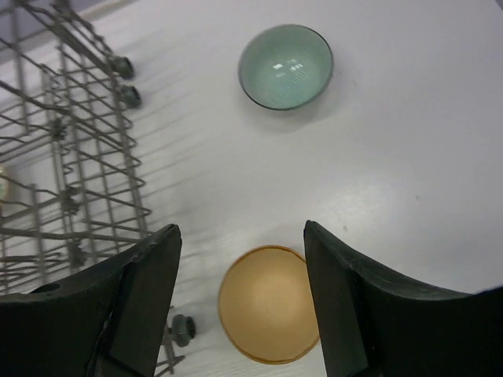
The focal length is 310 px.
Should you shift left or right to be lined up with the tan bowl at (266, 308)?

right

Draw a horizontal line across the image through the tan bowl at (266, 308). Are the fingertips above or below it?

above

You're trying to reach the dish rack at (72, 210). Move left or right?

left

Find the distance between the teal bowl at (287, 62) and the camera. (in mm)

392

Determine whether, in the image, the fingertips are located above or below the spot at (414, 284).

above

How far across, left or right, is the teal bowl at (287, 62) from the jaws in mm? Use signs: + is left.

-50

